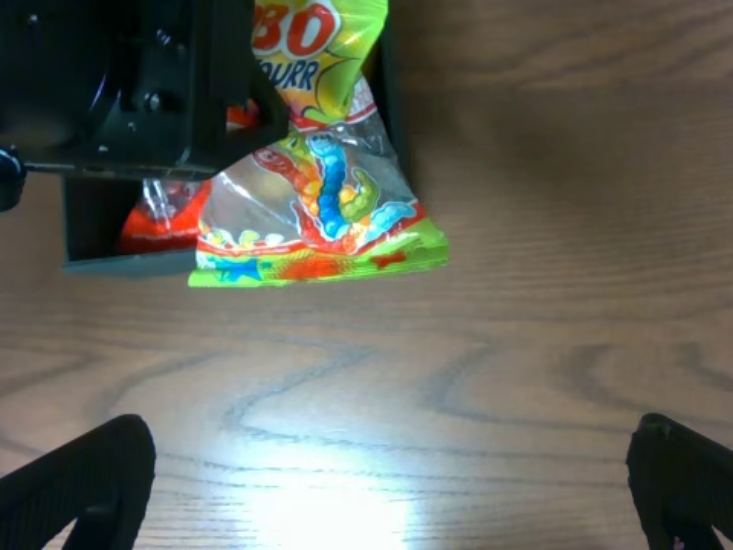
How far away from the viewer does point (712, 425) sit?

311 mm

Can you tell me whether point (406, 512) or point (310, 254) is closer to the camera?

point (310, 254)

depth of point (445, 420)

330 mm

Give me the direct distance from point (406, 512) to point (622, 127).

299 mm

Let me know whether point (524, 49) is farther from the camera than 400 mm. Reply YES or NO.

NO

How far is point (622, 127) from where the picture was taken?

331 mm

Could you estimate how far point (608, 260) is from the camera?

326 mm

